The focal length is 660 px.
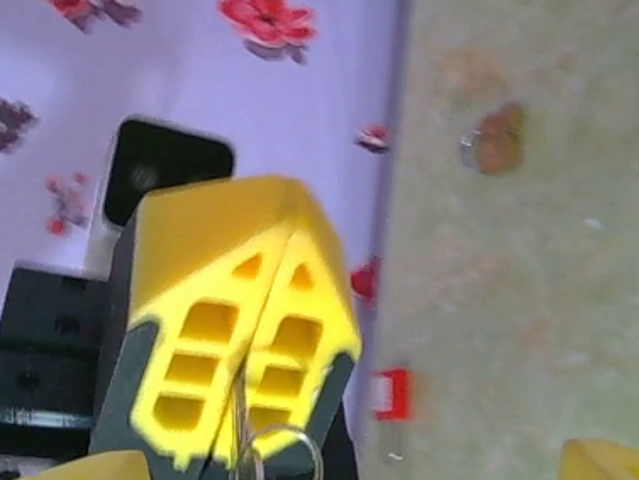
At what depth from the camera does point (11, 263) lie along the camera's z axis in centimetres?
67.8

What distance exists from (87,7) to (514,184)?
1.629ft

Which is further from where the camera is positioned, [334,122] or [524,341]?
[334,122]

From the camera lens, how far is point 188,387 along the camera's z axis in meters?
0.139

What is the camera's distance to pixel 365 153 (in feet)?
2.659

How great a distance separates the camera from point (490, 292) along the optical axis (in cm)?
51.1

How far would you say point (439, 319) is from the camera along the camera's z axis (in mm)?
578

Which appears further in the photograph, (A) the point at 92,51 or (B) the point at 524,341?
(A) the point at 92,51

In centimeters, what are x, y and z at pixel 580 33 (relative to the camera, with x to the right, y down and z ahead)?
(18.4, -14.5, 45.2)

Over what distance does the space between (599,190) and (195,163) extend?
0.290 metres

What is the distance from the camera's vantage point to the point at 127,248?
15.2 cm

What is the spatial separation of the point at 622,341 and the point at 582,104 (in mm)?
164

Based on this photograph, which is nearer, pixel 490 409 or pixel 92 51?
pixel 490 409

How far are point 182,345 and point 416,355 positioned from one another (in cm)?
49.6

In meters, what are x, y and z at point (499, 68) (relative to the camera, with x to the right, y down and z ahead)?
(0.151, -0.144, 0.545)

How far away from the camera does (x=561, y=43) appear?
0.471m

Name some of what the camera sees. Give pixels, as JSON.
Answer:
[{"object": "key ring", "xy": [273, 477]}]

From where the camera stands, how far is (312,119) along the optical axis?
790 mm
